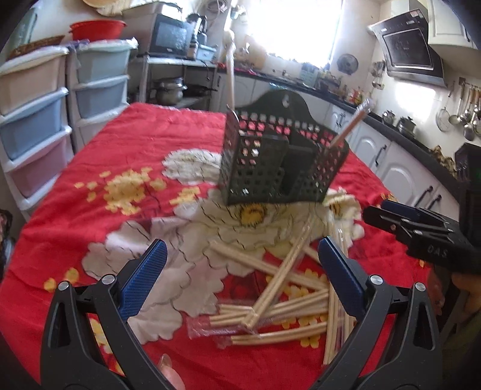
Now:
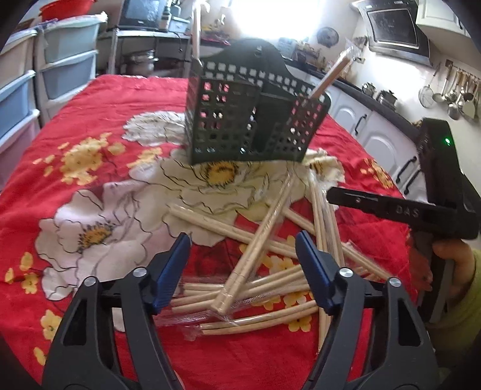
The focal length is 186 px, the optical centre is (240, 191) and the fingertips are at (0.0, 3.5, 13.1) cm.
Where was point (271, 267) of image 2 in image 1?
[290, 295]
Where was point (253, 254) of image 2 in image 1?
[278, 283]
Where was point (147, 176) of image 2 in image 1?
[189, 215]
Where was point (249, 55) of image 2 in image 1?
[278, 104]
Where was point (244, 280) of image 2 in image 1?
[268, 304]
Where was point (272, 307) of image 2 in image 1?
[288, 326]
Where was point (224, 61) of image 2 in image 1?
[256, 111]
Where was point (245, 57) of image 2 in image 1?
[274, 107]
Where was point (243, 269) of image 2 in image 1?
[268, 295]
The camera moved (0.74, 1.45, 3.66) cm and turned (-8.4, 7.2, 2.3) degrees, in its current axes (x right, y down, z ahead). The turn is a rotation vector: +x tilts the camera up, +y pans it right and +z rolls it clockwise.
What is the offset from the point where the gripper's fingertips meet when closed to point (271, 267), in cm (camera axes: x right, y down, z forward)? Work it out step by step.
Match in image 1: (290, 295)
Lens distortion: too large to triangulate
Depth by eye ~ 14.4 cm
Right of the camera ~ 2.6 cm
Down from the camera ~ 6.4 cm
From the fingertips = (right, down, depth) - fingertips = (2.6, 6.4, 14.4) - (0.0, 3.5, 13.1) = (2.6, 2.9, 1.3) cm
If I closed now, would that point be between the fingertips? no
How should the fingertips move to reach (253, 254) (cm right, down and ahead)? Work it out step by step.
Match in image 1: (278, 283)
Lens distortion: too large to triangulate
Depth by eye ~ 13.6 cm
Right of the camera ~ 1.1 cm
Down from the camera ~ 4.8 cm
From the fingertips = (right, down, depth) - fingertips = (1.1, 4.8, 13.6) - (0.0, 3.5, 13.1) = (1.1, 1.3, 0.5) cm
If I closed now, would that point be between the fingertips? maybe
